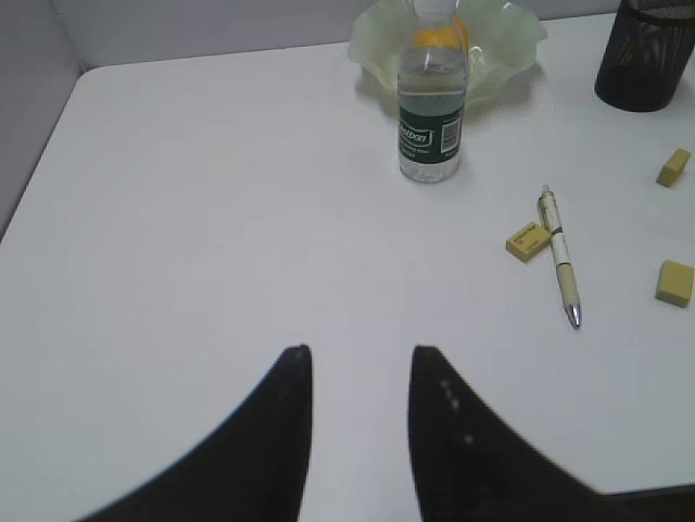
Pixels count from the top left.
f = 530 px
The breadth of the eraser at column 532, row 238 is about 22mm.
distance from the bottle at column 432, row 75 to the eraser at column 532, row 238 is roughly 156mm
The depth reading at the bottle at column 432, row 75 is 431mm.
